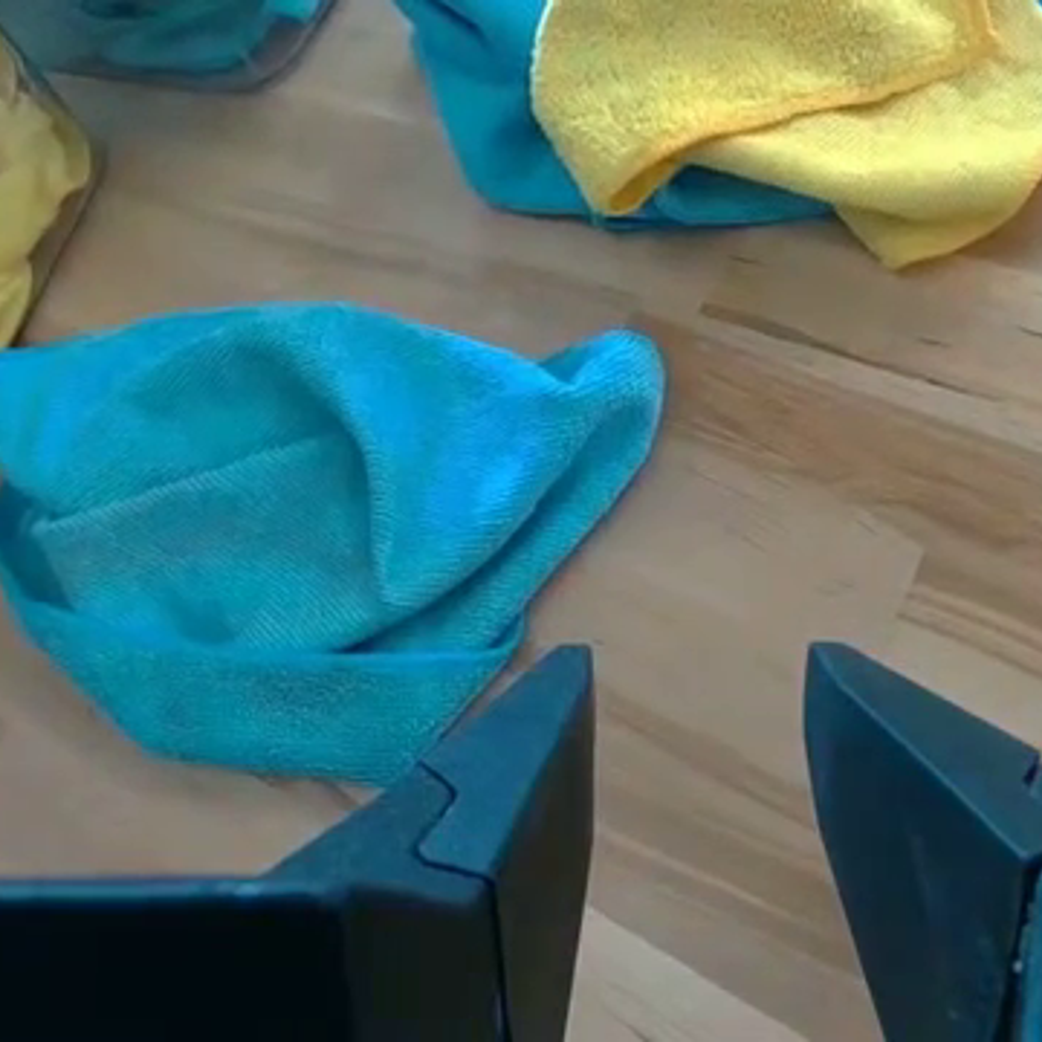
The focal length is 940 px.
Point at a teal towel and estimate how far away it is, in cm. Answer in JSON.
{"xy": [305, 522], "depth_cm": 29.7}
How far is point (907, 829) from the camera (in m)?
0.077
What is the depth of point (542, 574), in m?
0.281
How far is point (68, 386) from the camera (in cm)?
33.1
